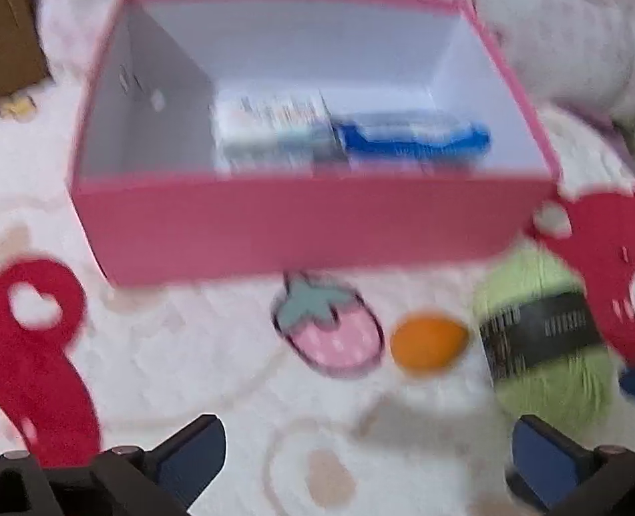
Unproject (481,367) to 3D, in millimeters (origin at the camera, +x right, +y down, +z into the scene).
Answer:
(108, 71, 311)

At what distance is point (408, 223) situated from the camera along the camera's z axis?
0.974 feet

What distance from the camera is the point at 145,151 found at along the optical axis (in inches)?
14.81

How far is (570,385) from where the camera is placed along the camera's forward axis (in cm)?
25.2

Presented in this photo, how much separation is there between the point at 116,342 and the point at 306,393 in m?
0.12

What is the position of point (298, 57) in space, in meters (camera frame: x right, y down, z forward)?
(-0.019, -0.175, 0.412)

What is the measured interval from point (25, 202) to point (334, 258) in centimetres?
24.2

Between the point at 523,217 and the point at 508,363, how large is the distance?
99 millimetres

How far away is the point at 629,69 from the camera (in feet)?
1.47

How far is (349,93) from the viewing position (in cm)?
44.2

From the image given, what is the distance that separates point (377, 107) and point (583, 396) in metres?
0.30

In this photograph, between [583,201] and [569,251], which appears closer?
[569,251]

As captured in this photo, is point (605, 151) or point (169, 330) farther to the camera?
point (605, 151)

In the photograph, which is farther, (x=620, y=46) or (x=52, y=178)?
(x=620, y=46)

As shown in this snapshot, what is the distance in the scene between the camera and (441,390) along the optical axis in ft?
0.98

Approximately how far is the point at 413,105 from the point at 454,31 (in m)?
0.08

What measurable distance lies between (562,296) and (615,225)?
7.32 inches

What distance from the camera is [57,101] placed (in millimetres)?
395

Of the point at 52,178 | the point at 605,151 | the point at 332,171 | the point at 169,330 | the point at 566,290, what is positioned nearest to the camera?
the point at 332,171

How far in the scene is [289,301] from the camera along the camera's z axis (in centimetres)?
32.7

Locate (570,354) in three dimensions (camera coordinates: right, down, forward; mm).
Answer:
(144, 53, 255)

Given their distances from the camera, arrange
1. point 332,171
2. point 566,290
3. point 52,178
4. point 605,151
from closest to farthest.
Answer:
point 332,171, point 566,290, point 52,178, point 605,151

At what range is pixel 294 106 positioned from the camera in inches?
13.57
